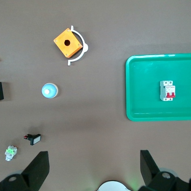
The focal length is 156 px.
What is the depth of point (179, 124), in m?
0.659
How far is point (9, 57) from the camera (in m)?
0.642
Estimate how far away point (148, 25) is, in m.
0.600
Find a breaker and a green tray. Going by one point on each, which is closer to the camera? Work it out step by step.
Breaker: pixel (167, 91), depth ≈ 57.6 cm
Green tray: pixel (144, 108), depth ≈ 65.5 cm
Depths: 57.6 < 65.5
Closer to the camera: breaker
